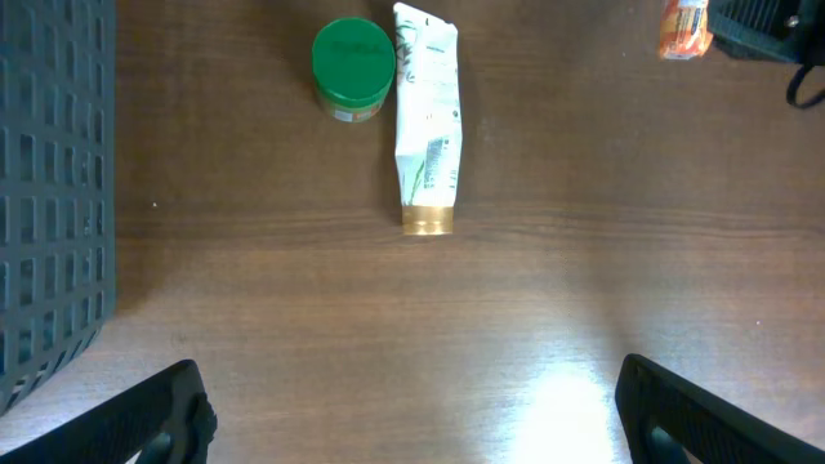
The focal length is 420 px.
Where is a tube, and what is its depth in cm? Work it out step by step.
Location: (428, 134)
Endpoints: (397, 119), (460, 118)
Apparent size = √((460 − 397)² + (119 − 118)²) = 63 px
Real size ≈ 5.9 cm
Distance = focal length × real size / apparent size = 420 × 5.9 / 63 = 39.3 cm
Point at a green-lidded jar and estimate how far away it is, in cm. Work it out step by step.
Location: (353, 50)
Endpoints: (313, 70), (395, 70)
Apparent size = 395 − 313 = 82 px
Real size ≈ 6.4 cm
Distance = focal length × real size / apparent size = 420 × 6.4 / 82 = 32.8 cm
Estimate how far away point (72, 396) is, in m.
0.38
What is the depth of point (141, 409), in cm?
7.3
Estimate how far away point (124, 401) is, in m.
0.07
